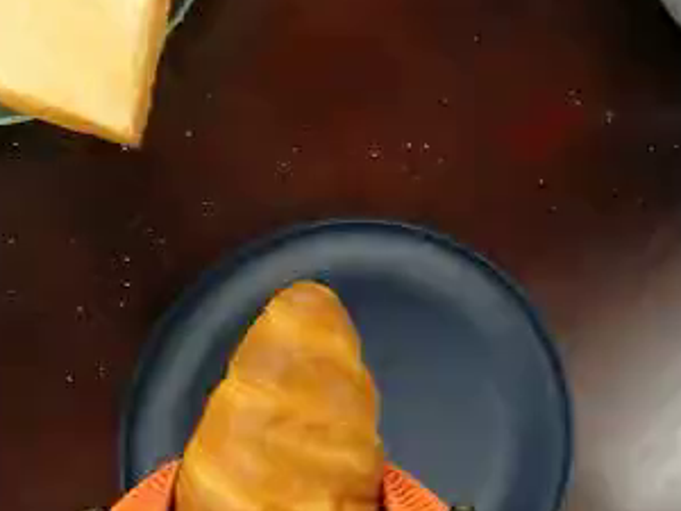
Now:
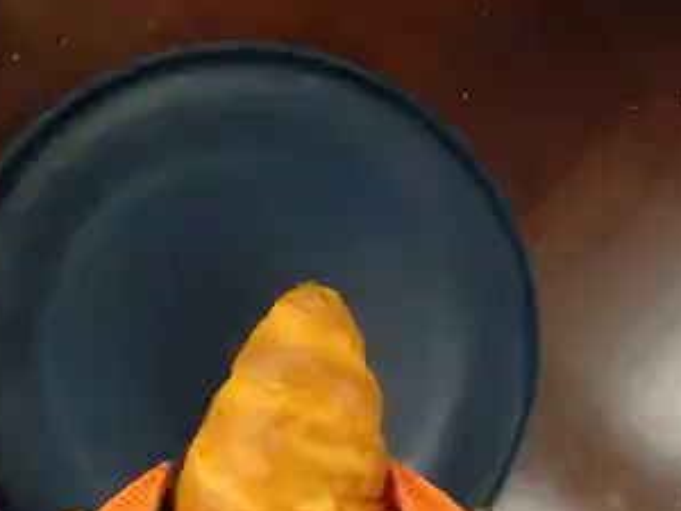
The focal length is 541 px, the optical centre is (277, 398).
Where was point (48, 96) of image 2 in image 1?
[226, 235]
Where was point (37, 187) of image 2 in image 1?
[214, 306]
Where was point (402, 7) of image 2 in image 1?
[495, 198]
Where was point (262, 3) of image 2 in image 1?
[394, 185]
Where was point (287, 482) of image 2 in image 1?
moved
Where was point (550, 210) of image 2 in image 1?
[585, 354]
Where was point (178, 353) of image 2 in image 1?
hidden
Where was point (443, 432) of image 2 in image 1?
out of view
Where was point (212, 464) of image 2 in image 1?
moved
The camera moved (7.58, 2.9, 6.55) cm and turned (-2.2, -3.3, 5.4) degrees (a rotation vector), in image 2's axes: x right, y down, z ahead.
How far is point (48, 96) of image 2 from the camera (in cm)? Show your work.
Match in image 1: (226, 235)
Lens distortion: small
With the camera's turn undone = (226, 235) rotated by (2.2, 3.3, -5.4) degrees = (241, 217)
Parallax in x = 241 − 48 = 193 px
Pixels from centre = 241 − 277 = -36 px
Depth = (focal length × move right − pixels from centre × move ahead) / parallax = (541 × 7.58 − (-36) × 6.55) / 193 = (4100.78 − (-235.8)) / 193 = 4336.58 / 193 = 22.5 cm
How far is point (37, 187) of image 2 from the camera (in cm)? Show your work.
Match in image 1: (214, 306)
Lens distortion: small
With the camera's turn undone = (214, 306) rotated by (2.2, 3.3, -5.4) degrees = (236, 290)
Parallax in x = 236 − 37 = 199 px
Pixels from centre = 236 − 277 = -41 px
Depth = (focal length × move right − pixels from centre × move ahead) / parallax = (541 × 7.58 − (-41) × 6.55) / 199 = (4100.78 − (-268.55)) / 199 = 4369.33 / 199 = 22.0 cm
